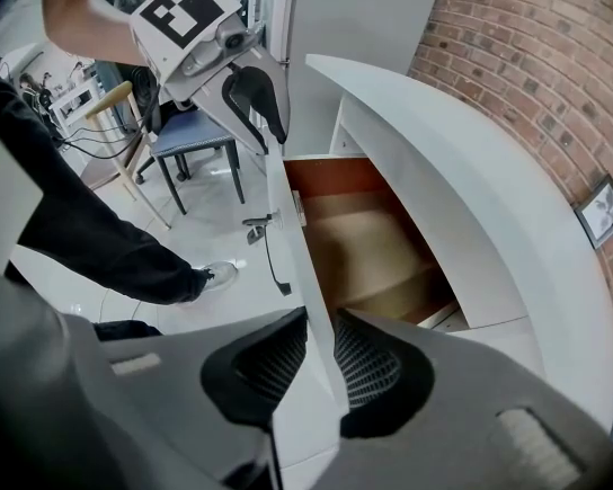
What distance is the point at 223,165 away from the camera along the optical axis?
103.3cm

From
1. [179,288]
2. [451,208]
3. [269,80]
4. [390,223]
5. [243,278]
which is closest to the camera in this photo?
[451,208]

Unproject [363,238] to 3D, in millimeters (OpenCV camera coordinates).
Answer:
(105, -12, 304)

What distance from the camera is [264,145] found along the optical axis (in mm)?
175

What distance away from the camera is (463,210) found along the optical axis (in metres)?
0.09

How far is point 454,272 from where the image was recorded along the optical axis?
10.9 cm

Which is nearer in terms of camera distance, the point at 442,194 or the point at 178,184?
the point at 442,194

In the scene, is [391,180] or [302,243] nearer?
[302,243]

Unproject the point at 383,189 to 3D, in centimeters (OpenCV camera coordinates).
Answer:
(18.1, -12.8, 36.1)

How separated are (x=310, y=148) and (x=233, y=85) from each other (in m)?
0.58

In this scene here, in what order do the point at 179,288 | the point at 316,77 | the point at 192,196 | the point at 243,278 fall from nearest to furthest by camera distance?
the point at 316,77 → the point at 179,288 → the point at 243,278 → the point at 192,196

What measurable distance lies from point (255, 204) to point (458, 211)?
3.041ft

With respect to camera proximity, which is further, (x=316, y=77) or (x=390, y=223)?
(x=316, y=77)

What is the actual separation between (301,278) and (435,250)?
11.7cm

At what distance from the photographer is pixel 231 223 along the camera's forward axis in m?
0.85

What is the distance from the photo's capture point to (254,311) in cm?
68.5

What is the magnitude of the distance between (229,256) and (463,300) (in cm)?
83.2

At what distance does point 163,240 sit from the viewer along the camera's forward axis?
2.572 feet

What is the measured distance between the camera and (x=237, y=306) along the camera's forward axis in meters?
0.69

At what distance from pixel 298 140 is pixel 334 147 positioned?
0.42m

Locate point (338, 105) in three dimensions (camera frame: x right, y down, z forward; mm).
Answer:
(112, -517, 503)

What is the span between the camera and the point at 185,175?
3.091 ft

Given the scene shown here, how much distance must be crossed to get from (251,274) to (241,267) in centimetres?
5.8
